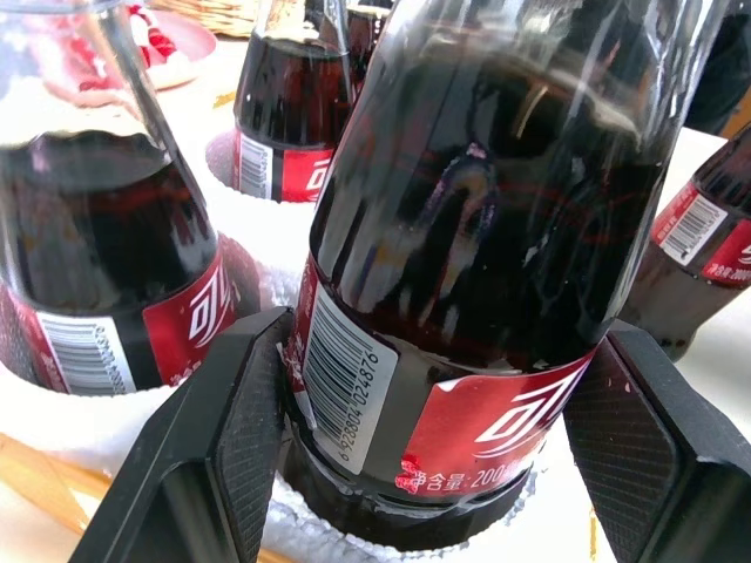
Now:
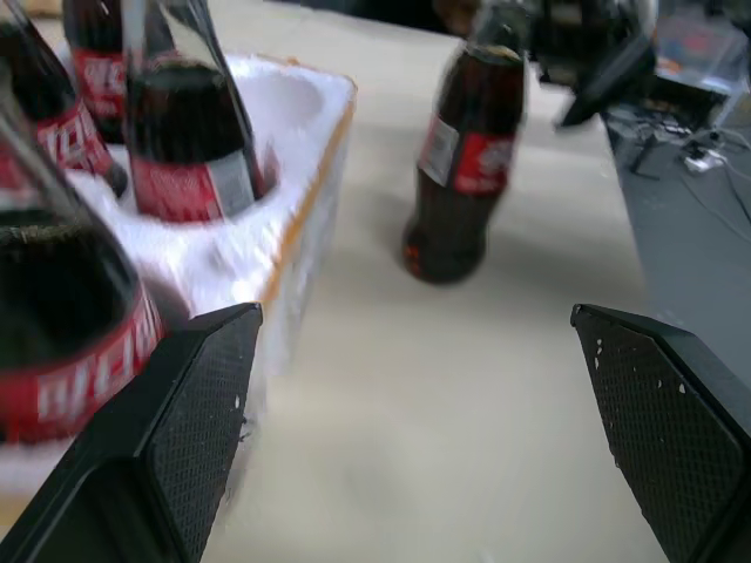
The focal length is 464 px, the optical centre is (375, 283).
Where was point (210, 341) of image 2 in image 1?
on the gripper
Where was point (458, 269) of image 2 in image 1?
hidden
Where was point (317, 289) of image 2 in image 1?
hidden
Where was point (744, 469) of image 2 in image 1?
on the gripper
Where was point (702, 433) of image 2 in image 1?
on the gripper
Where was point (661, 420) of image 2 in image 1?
on the gripper
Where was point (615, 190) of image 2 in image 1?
out of view
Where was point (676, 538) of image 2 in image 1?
on the gripper
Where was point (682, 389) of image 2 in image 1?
on the gripper
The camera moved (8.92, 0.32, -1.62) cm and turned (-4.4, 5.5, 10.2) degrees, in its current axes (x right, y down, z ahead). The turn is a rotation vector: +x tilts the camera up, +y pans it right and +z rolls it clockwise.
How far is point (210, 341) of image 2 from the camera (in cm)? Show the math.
Match in image 1: it moves with the camera, so can't triangulate
Depth ≈ 7.6 cm
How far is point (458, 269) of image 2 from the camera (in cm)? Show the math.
Match in image 1: hidden, so can't triangulate
Depth ≈ 29.3 cm
